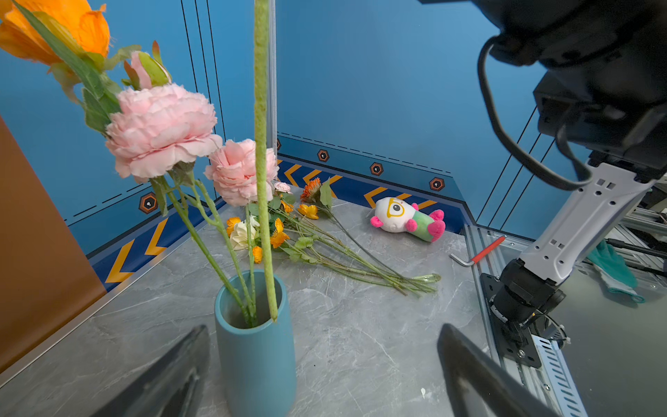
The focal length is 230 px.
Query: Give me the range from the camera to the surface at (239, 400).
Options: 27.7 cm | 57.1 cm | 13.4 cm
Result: 27.7 cm
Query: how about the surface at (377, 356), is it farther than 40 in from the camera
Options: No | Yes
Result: No
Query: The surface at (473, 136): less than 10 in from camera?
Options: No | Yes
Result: No
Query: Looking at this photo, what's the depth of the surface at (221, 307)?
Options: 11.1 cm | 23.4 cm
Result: 23.4 cm
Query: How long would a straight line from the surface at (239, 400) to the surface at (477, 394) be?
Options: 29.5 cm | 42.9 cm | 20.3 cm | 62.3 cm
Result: 29.5 cm
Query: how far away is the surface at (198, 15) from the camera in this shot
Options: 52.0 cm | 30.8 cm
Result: 52.0 cm
